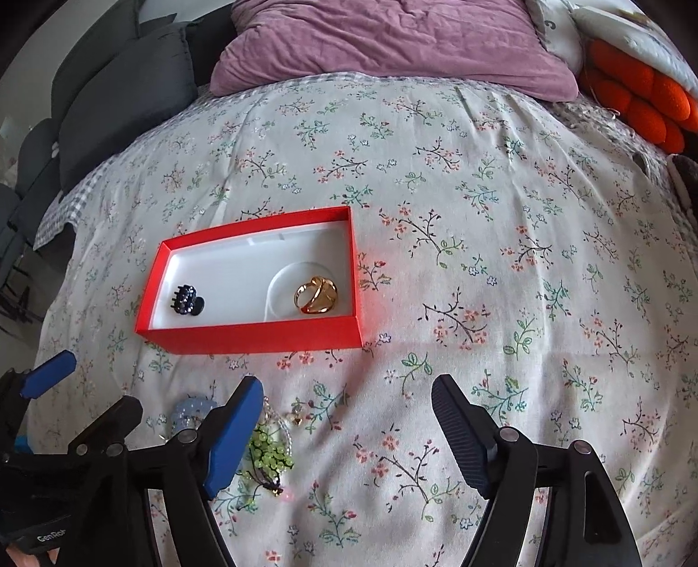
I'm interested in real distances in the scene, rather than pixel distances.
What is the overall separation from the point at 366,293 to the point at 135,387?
23.9cm

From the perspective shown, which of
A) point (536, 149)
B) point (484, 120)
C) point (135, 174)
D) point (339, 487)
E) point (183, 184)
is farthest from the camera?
point (135, 174)

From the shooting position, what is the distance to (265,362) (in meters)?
0.20

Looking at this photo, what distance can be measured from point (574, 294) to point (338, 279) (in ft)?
0.70

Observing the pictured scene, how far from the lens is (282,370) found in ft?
0.65

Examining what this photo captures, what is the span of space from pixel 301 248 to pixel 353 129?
0.20m

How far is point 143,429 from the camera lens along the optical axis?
177 mm

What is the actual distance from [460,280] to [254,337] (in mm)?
166

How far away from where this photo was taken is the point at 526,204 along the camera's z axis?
0.24 m

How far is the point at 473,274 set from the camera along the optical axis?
0.718ft

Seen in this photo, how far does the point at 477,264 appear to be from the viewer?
222 millimetres

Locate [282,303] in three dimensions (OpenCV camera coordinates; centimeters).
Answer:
(-4.7, 1.4, 19.5)

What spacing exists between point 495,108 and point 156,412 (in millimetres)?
541

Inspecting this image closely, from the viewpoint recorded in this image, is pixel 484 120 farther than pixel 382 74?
No

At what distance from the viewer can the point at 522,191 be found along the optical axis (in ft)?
0.82

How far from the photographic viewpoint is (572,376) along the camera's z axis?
6.20 inches

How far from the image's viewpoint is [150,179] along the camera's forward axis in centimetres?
36.0

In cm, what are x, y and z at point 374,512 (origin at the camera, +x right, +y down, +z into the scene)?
(1.7, 14.8, 13.6)

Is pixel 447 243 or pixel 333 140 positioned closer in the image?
pixel 447 243

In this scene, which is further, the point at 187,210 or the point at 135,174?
the point at 135,174

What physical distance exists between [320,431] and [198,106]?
725 millimetres

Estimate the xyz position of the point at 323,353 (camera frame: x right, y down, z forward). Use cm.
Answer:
(-1.9, 5.2, 20.5)

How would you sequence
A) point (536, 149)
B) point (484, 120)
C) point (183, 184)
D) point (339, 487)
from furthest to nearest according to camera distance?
point (183, 184) → point (484, 120) → point (536, 149) → point (339, 487)
